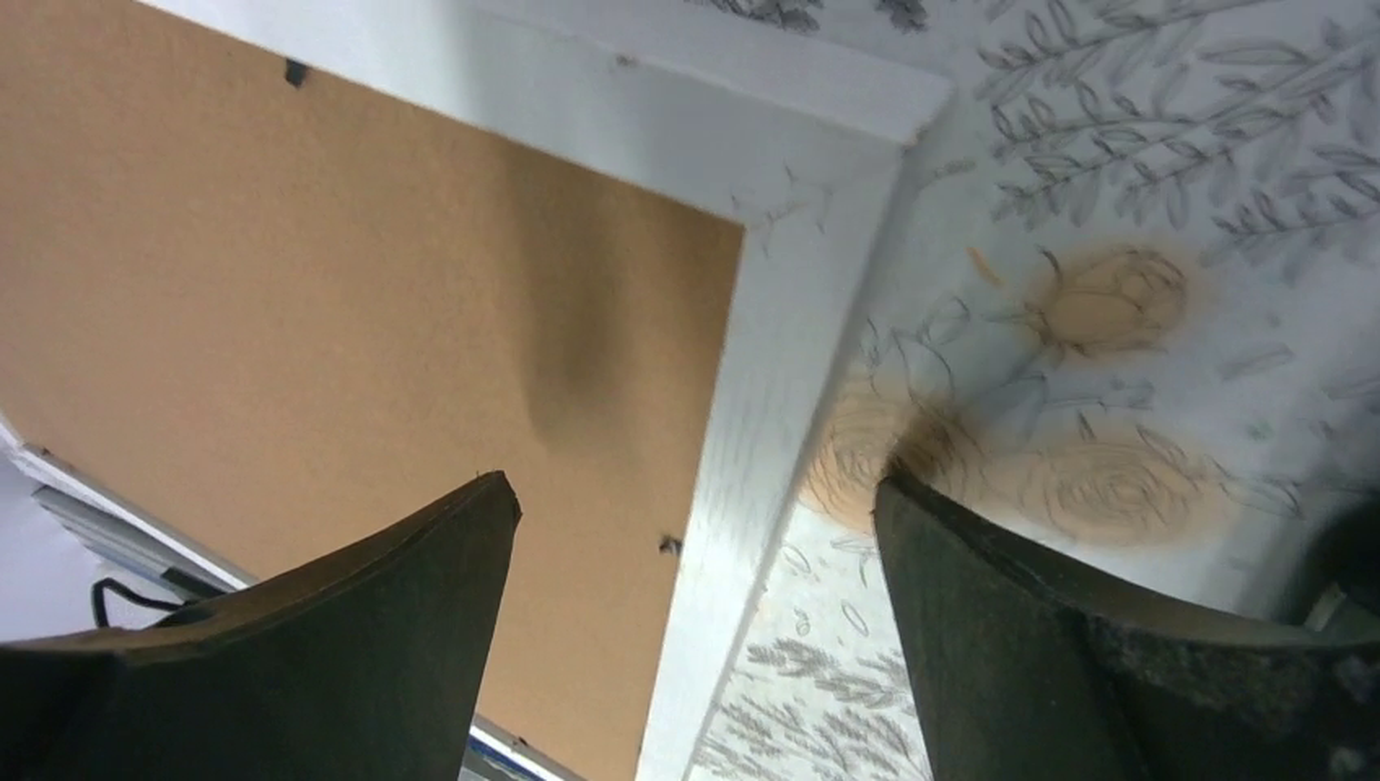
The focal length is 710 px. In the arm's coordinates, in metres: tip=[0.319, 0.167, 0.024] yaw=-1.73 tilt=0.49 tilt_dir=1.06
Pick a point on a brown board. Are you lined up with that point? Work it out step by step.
Brown board: pixel (347, 308)
Where the gripper would land: (703, 468)
Error right in the image ≈ -0.101 m
Error up in the image ≈ 0.012 m
Image right, in the arm's axes = (cos(yaw), sin(yaw)) = (cos(-1.73), sin(-1.73)) = (-0.159, -0.987)
Image up, in the arm's axes = (-sin(yaw), cos(yaw)) = (0.987, -0.159)
Move = error right × image right + error up × image up = -0.101 × (-0.159, -0.987) + 0.012 × (0.987, -0.159) = (0.028, 0.098) m
Goal = tip + move = (0.319, 0.167) + (0.028, 0.098) = (0.347, 0.265) m
Length of the move = √(0.028² + 0.098²) = 0.102 m
Lined up (within 0.02 m)? 0.102 ≥ 0.02, so no
